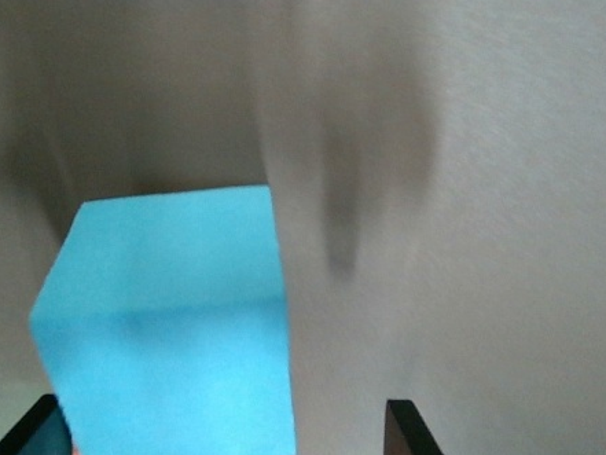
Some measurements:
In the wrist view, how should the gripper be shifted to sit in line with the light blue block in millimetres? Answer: Left 12 mm, up 45 mm.
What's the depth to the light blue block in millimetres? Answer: About 117 mm.
